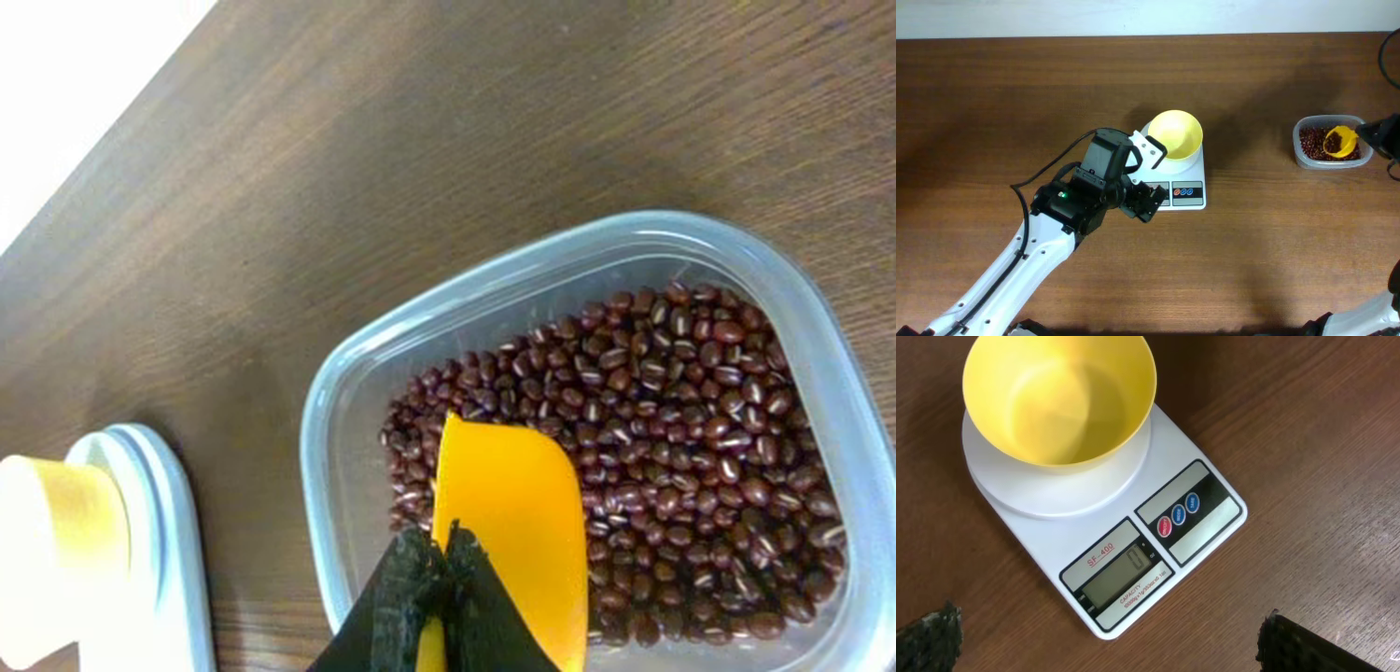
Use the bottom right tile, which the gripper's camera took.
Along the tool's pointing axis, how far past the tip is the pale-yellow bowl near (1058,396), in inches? Approx. 7 inches.
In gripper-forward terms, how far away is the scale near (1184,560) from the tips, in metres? Approx. 0.13 metres.
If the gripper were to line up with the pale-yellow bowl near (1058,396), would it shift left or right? I'd say left.
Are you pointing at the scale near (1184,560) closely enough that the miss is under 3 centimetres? no
